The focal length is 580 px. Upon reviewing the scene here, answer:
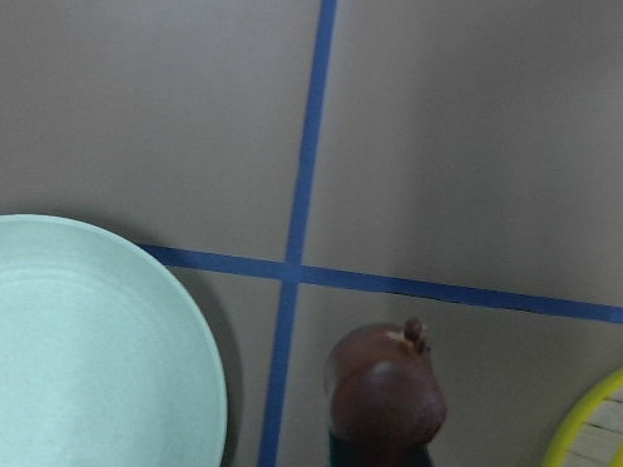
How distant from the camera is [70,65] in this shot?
1.098 ft

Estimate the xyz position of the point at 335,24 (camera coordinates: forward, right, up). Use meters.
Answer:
(0.355, 0.015, 0.128)

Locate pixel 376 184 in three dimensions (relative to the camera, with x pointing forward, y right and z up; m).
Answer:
(0.343, 0.039, 0.029)

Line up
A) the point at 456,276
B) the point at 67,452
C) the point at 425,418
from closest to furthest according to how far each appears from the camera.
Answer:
the point at 425,418 → the point at 67,452 → the point at 456,276

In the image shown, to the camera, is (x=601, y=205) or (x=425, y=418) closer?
(x=425, y=418)

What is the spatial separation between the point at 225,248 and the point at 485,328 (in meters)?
0.158

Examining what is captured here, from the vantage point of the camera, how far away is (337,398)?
14.2cm

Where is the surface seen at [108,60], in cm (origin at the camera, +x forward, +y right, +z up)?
(33.7, -11.7, 10.0)

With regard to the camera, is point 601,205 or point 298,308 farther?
point 601,205

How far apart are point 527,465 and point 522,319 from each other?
82 mm

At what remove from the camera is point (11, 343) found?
0.304m

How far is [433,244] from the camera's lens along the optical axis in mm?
340

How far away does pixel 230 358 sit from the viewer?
31.8 cm

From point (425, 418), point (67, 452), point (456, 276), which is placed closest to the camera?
point (425, 418)

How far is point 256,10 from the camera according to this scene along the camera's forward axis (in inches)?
13.81

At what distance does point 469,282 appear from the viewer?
0.339 m

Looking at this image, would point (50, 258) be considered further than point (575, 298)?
No

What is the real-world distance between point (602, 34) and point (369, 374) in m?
0.332

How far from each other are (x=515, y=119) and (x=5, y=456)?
34.2 centimetres

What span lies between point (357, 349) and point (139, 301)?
19.1 centimetres

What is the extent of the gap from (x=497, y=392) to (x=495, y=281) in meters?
0.064

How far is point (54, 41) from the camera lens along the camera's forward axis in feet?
1.102

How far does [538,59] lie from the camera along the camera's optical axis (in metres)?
0.365
